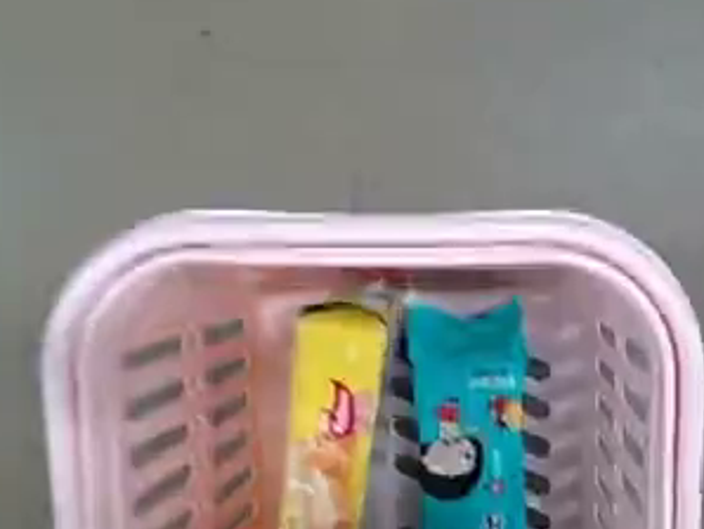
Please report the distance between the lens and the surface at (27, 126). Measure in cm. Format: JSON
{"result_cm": 45.3}
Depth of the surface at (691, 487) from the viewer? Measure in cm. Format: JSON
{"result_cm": 25.7}
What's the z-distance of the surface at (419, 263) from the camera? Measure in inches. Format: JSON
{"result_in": 10.6}
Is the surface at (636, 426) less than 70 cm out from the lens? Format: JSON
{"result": true}
